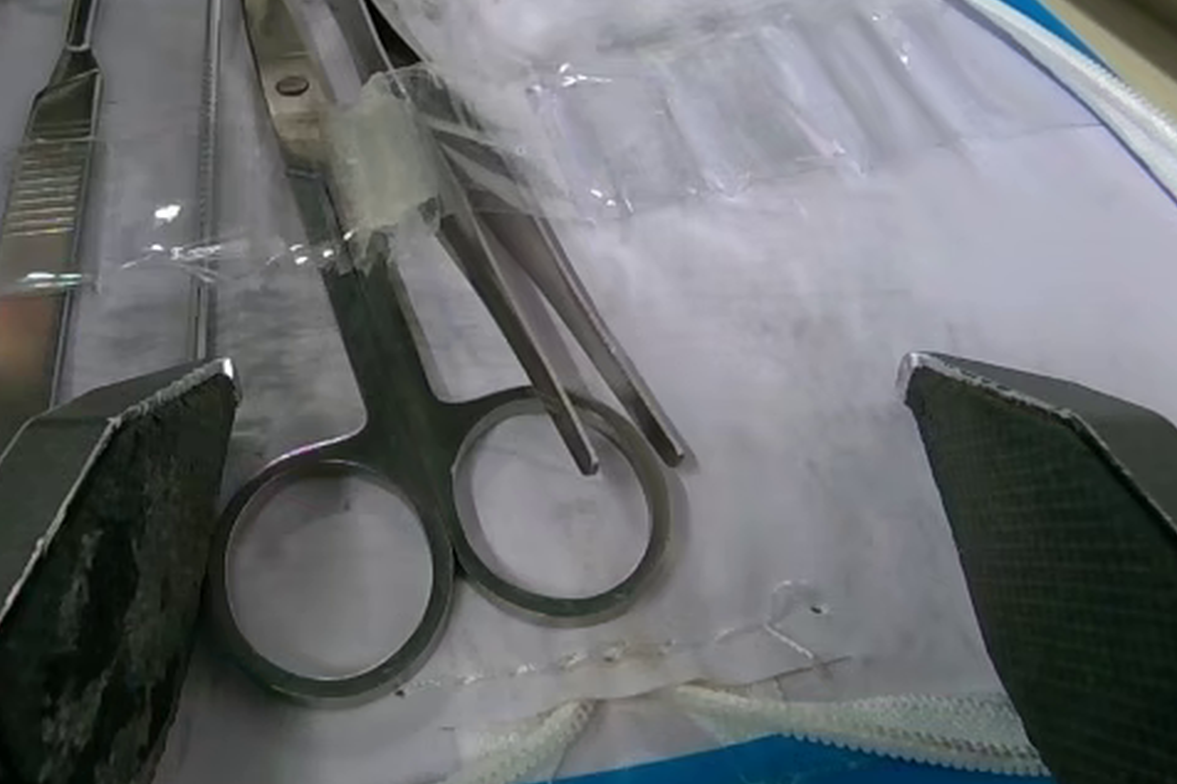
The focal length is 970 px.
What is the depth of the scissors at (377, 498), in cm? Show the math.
True size ≈ 4.4 cm
Endpoints: (212, 619), (551, 372)
Apparent size = √((551 - 212)² + (619 - 372)²) = 419 px
Depth = focal length × true size / apparent size = 970 × 4.4 / 419 = 10.2 cm
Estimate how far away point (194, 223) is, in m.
0.124
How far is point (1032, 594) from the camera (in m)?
0.076
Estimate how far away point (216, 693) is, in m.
0.086
